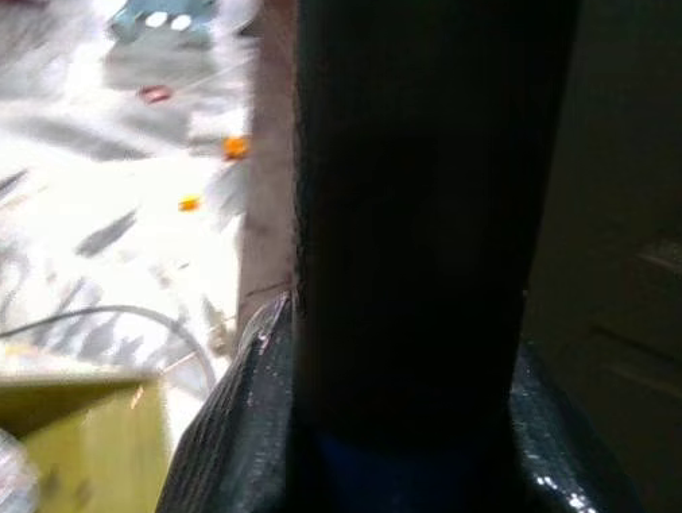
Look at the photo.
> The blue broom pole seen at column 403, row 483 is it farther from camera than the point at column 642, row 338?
No
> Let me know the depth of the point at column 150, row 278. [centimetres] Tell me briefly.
Somewhere near 103.0 cm.
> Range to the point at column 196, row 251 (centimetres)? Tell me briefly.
110.0 cm, roughly.
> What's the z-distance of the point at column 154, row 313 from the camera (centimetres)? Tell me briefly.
97.2 cm.
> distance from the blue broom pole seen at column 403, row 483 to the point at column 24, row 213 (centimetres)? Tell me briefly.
Around 123.6 cm.
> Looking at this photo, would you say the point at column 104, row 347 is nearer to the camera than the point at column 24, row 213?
Yes
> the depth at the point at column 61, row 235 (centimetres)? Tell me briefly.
Its depth is about 107.4 cm.
